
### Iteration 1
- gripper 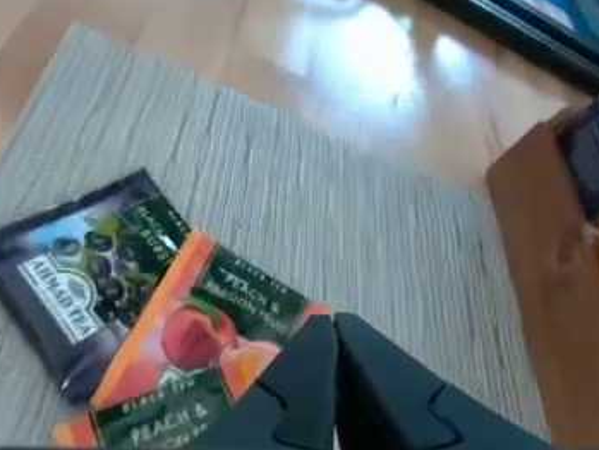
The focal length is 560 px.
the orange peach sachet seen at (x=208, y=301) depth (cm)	20.3
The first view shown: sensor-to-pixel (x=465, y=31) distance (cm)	49.0

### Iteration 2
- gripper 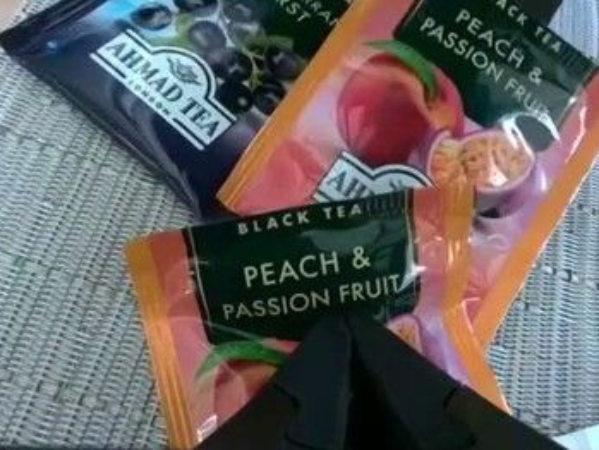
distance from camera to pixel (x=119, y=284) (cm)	10.4
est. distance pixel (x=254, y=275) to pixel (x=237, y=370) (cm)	1.7
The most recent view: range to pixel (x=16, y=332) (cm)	9.6

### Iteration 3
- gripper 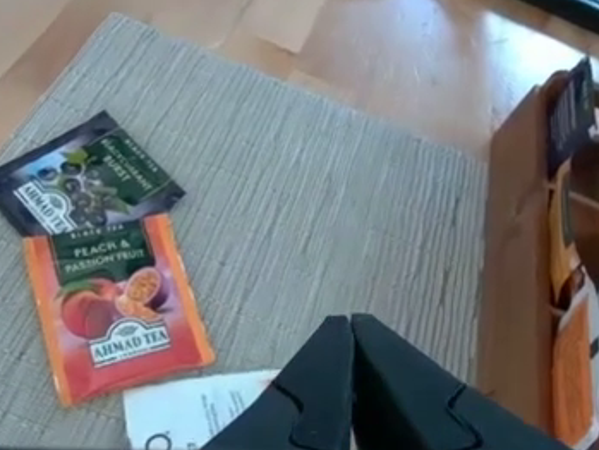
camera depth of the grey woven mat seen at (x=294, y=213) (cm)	30.0
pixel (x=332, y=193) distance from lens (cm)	31.6

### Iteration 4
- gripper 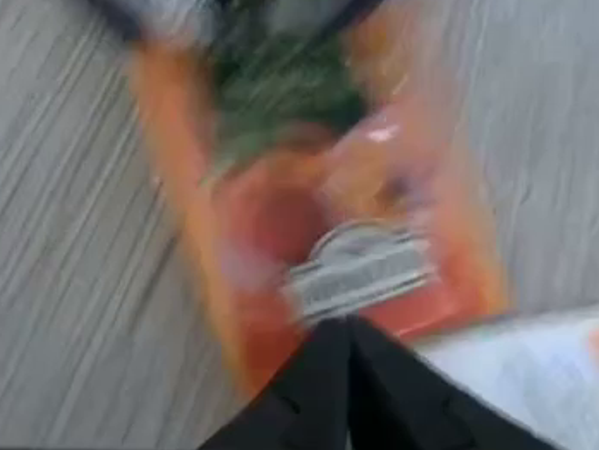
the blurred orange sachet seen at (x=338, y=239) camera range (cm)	11.5
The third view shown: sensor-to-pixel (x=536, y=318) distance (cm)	24.5
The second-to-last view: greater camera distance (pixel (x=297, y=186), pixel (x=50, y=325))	pixel (x=297, y=186)
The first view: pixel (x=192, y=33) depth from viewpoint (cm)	30.5
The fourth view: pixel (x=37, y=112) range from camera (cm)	11.3
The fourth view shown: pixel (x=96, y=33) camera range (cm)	12.3
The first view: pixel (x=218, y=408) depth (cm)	17.9
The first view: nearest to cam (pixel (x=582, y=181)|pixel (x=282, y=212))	pixel (x=282, y=212)
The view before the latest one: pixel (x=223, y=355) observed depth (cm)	24.4
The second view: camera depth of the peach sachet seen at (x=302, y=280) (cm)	10.3
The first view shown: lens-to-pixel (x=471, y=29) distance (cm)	49.7
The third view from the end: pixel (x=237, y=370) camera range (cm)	9.8
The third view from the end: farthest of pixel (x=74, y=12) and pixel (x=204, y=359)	pixel (x=74, y=12)
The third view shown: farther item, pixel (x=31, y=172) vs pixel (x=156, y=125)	pixel (x=156, y=125)
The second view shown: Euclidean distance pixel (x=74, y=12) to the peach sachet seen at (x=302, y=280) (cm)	8.1
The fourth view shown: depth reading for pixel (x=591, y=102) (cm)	16.5
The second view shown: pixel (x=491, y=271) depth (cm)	11.7
